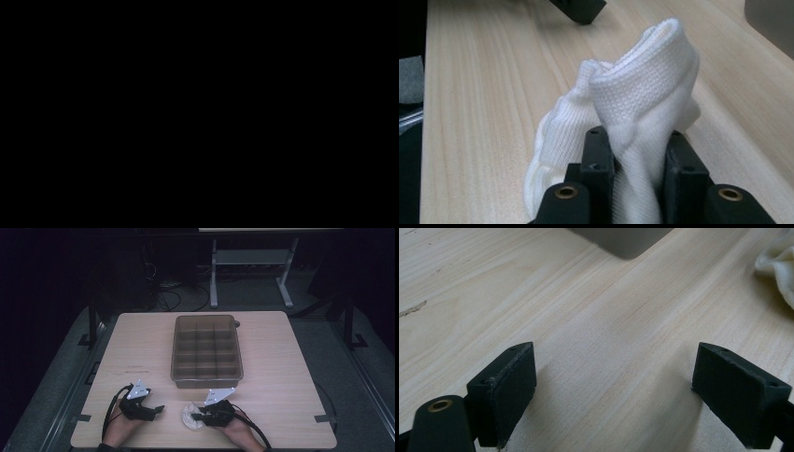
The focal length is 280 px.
> how far apart the white sock at (634, 102) and the point at (793, 76)
About 94 mm.
> How far does the point at (735, 192) lie from the point of view of this shot?
Estimated at 67 mm.
> Depth-wise, which is further back, the white sock at (634, 102) or the point at (427, 63)?
The point at (427, 63), I'd say.
> Assess if the point at (413, 106) is at a larger distance from the camera than the point at (542, 163). Return a boolean.
true
> How far is the point at (542, 163) from the point at (427, 63)?
141 mm
> Estimate depth: the point at (429, 205).
It's roughly 127 mm from the lens.
